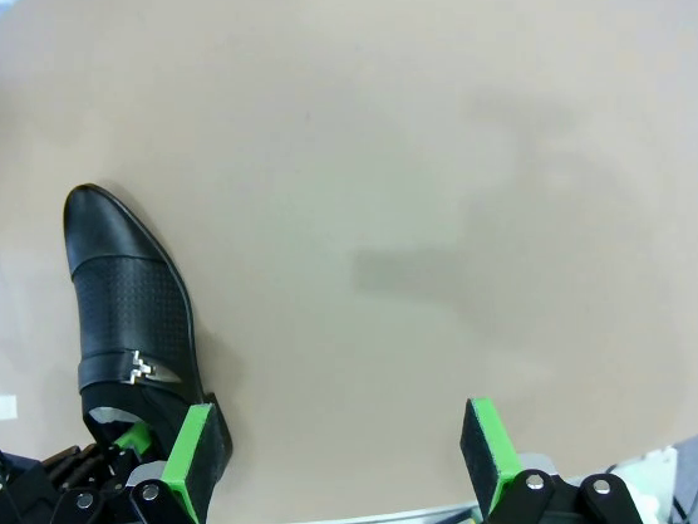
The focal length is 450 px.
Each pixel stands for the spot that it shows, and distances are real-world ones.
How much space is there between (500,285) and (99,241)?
30.4 centimetres

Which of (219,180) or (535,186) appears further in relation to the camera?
(219,180)

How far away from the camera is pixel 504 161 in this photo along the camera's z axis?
30.0cm

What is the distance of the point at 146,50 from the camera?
0.32 m

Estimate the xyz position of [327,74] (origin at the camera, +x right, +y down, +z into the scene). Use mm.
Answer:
(-15, -134, 308)

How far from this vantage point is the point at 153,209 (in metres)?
0.35

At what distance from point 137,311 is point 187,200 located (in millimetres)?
95

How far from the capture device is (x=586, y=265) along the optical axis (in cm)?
30.3

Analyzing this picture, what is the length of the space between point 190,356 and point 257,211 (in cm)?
12.4

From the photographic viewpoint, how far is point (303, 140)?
0.32 metres

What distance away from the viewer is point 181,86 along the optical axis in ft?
1.07

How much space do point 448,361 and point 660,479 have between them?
0.39m

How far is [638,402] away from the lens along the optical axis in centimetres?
31.3

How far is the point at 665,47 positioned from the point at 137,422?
19.60 inches

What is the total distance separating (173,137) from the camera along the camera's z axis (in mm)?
334

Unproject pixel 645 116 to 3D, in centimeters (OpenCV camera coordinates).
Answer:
(21.8, -10.9, 27.5)

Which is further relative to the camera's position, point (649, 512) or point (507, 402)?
point (649, 512)

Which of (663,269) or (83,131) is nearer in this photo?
(663,269)

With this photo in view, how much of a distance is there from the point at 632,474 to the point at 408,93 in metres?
0.51

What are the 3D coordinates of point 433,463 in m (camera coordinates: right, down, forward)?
(0.072, 0.166, 0.351)

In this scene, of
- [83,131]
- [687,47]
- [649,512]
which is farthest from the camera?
[649,512]

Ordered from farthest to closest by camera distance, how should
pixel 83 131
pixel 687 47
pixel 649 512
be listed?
pixel 649 512
pixel 83 131
pixel 687 47

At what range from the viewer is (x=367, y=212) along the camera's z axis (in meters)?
0.32
